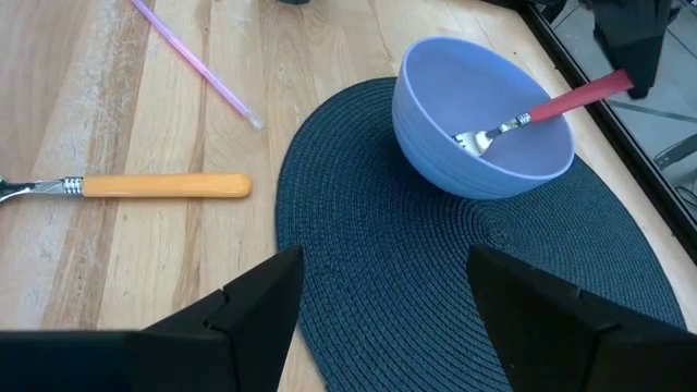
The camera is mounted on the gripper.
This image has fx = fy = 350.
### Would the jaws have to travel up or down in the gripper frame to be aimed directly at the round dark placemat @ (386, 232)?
down

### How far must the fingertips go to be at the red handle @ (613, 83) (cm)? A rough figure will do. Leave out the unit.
26

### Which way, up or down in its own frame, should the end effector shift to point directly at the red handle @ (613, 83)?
up

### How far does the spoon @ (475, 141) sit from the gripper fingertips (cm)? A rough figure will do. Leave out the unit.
23

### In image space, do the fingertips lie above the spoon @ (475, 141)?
nope

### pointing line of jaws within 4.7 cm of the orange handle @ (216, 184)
nope

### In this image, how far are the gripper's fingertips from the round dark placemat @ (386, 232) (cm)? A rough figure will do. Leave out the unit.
16

